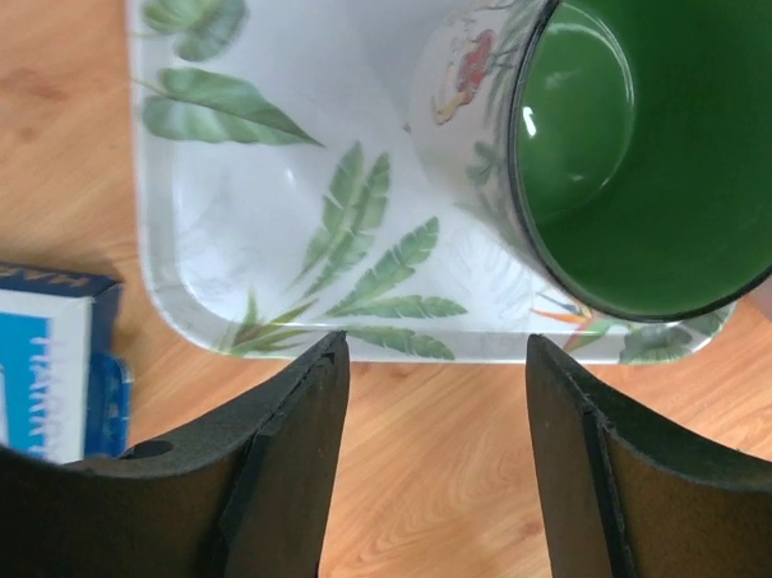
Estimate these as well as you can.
**Would a gripper nudging the mug near x=632, y=115 straight to the image's vertical midline push it right or left?**
left

**Suppose a half-photo thumbnail must exclude the part of the blue box near x=8, y=375. Which half, right or left, should it show?**
right

**A hand reaching in from which edge of the photo is more likely to knock the mug near x=632, y=115, left or right?**
right

